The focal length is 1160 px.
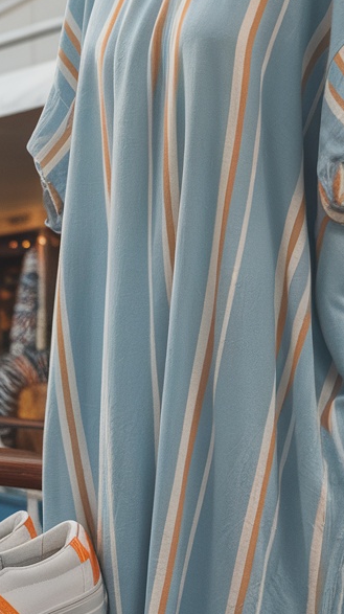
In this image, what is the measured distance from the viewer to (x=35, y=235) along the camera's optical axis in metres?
10.7

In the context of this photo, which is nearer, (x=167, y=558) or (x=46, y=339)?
(x=167, y=558)

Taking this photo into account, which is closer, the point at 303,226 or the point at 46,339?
the point at 303,226

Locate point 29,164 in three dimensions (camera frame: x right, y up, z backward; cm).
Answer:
(-83, 83, -683)

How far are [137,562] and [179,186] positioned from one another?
298 mm

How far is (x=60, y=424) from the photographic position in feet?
3.27

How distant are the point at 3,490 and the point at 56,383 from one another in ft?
5.89

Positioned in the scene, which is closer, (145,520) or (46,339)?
(145,520)

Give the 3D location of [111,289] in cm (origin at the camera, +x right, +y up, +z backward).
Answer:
(-5, 1, -95)

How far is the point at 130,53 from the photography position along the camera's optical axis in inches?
37.2

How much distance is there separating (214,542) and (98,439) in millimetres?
154

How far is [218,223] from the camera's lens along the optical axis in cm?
90

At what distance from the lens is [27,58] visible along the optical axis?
629 cm

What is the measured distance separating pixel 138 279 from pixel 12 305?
1116cm

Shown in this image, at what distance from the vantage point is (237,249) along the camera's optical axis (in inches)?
34.5

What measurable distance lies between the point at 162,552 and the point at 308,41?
1.33ft

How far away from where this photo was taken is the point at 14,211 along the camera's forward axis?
9.50 meters

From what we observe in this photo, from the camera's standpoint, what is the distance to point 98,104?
1009 mm

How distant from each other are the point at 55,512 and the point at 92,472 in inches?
2.0

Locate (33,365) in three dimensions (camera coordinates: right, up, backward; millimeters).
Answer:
(-624, -265, -5234)

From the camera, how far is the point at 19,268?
11595 mm
